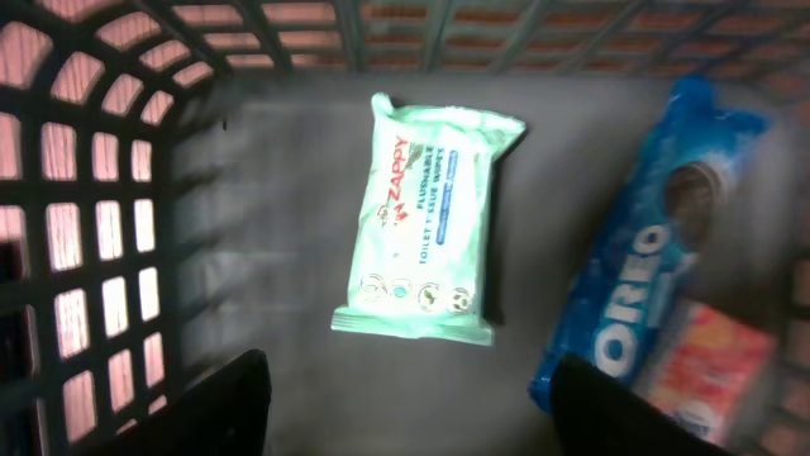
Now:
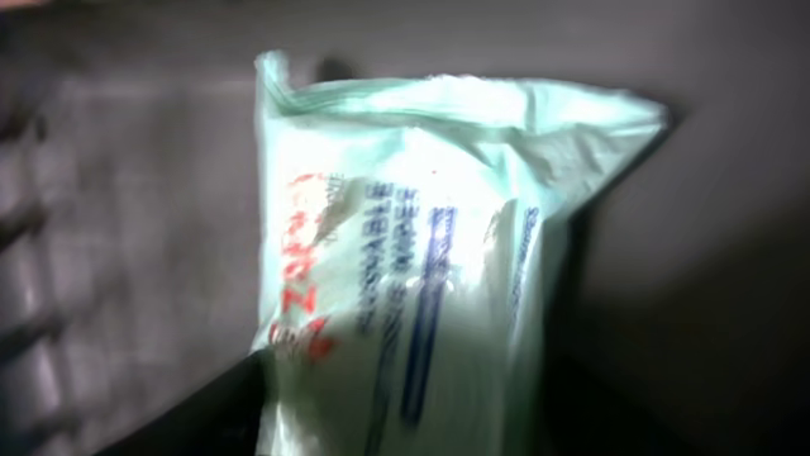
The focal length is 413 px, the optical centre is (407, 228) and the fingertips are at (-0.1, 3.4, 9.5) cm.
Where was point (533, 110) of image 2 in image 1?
[482, 122]
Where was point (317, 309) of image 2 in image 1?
[400, 199]
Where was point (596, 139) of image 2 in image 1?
[502, 134]
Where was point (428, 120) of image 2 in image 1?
[447, 123]
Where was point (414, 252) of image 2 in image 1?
[441, 173]
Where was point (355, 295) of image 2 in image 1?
[417, 192]
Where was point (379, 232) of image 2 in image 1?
[428, 165]
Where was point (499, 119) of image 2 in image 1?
[471, 124]
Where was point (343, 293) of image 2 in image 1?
[412, 191]
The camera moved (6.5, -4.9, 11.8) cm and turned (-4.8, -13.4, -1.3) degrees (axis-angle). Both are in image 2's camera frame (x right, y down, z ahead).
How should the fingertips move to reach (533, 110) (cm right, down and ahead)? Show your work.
In image 1: (482, 122)
Lens distortion: small
With the camera's turn undone = (482, 122) rotated by (4.8, 13.4, 1.3) degrees = (595, 77)
Disparity in x = 595 - 533 = 62 px
Pixels from centre = 595 - 407 = 188 px
Depth = (focal length × move right - pixels from centre × move ahead) / disparity = (413 × 6.5 - 188 × 11.8) / 62 = (2684.5 - 2218.4) / 62 = 466.1 / 62 = 7.5 cm
Right of the camera = (x - centre x) × depth / focal length = (533 - 407) × 7.5 / 413 = 2.3 cm
Down from the camera = (y - centre y) × depth / focal length = (110 - 228) × 7.5 / 413 = -2.1 cm
Offset = (right, down, depth) - fingertips = (2.3, -2.1, 7.5) - (-0.1, 3.4, 9.5) = (2.4, -5.5, -2.0) cm
Between the fingers? no
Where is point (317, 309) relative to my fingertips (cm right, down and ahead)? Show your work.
In image 1: (400, 199)
Lens distortion: small
With the camera's turn undone = (400, 199) rotated by (4.8, 13.4, 1.3) degrees = (500, 164)
Disparity in x = 500 - 317 = 183 px
Pixels from centre = 500 - 407 = 93 px
Depth = (focal length × move right - pixels from centre × move ahead) / disparity = (413 × 6.5 - 93 × 11.8) / 183 = (2684.5 - 1097.4) / 183 = 1587.1 / 183 = 8.7 cm
Right of the camera = (x - centre x) × depth / focal length = (317 - 407) × 8.7 / 413 = -1.9 cm
Down from the camera = (y - centre y) × depth / focal length = (309 - 228) × 8.7 / 413 = 1.7 cm
Offset = (right, down, depth) - fingertips = (-1.9, 1.7, 8.7) - (-0.1, 3.4, 9.5) = (-1.8, -1.7, -0.8) cm
Between the fingers? no
